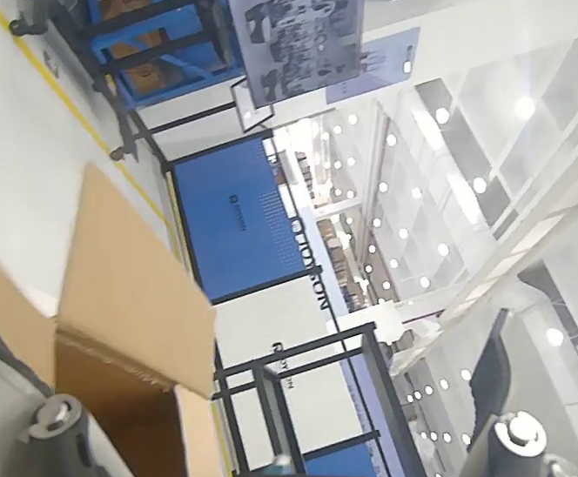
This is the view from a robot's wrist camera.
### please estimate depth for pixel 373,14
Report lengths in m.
3.58 meters

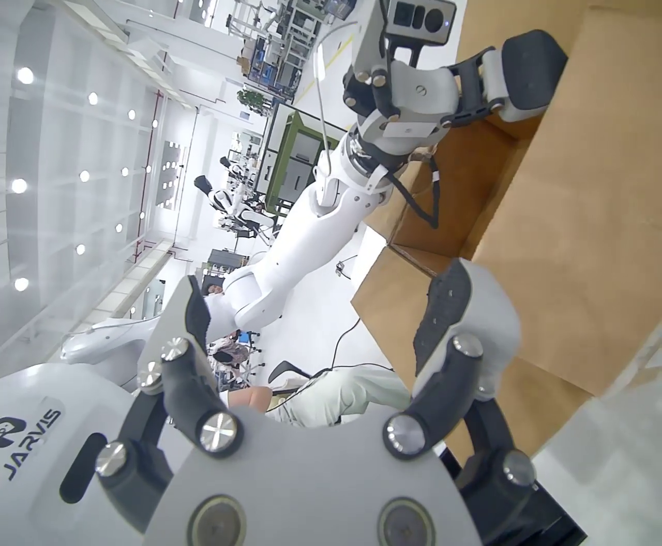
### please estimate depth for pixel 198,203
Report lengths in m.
6.22 meters

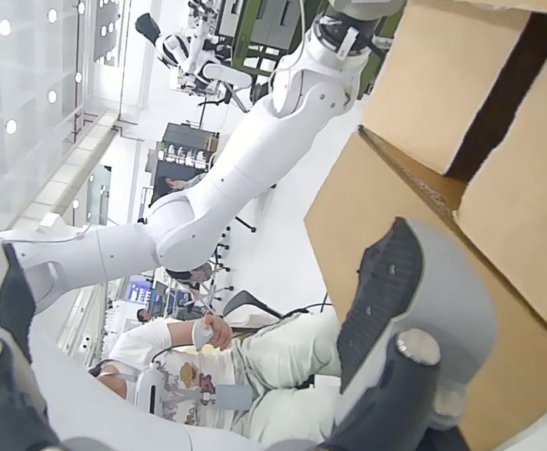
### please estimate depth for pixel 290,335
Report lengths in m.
1.02 meters

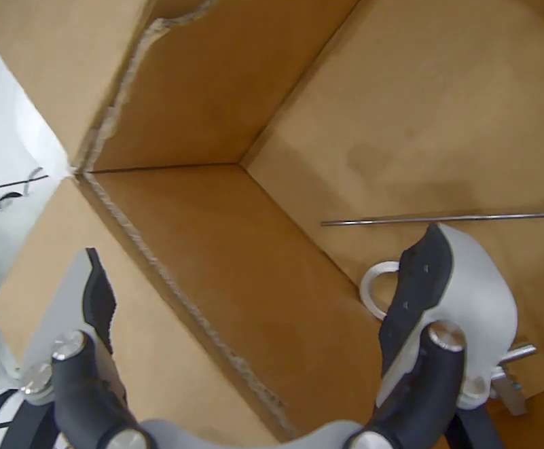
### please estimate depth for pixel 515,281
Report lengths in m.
0.22 meters

